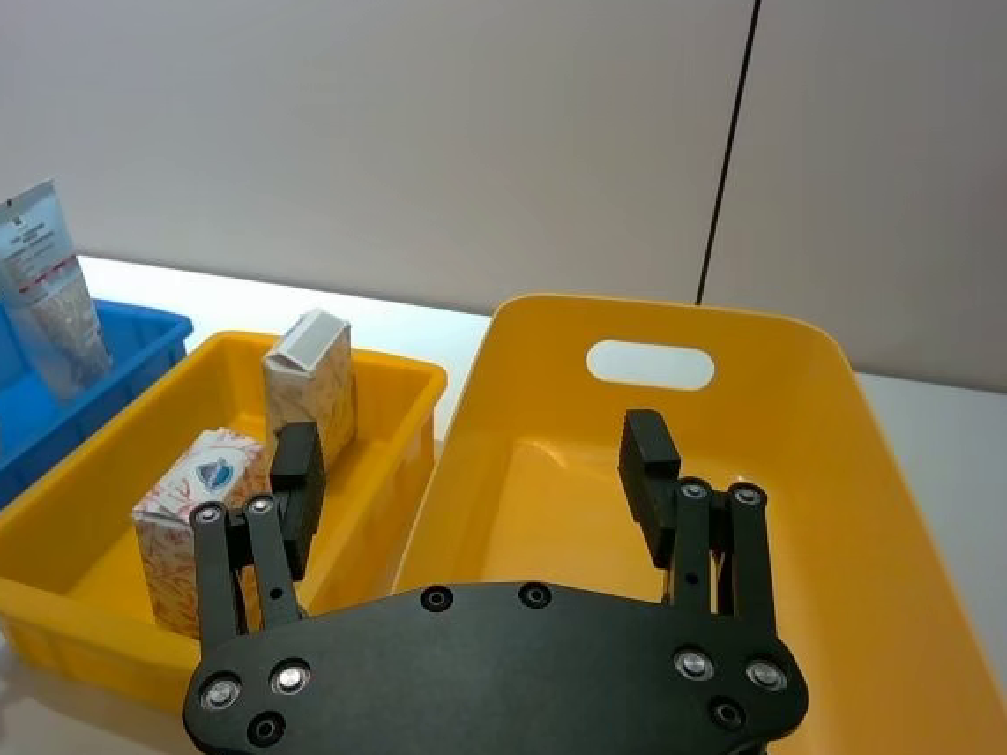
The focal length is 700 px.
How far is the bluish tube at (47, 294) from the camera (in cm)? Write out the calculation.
Real size: about 5.4 cm
Opposite edges: (9, 314), (83, 277)
Size in the image = sqrt((83 - 9)^2 + (314 - 277)^2) = 83 px
Distance = focal length * real size / size in the image = 700 * 5.4 / 83 = 45.5 cm
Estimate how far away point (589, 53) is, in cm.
53.9
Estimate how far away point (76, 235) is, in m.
0.806
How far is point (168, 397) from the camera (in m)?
0.456
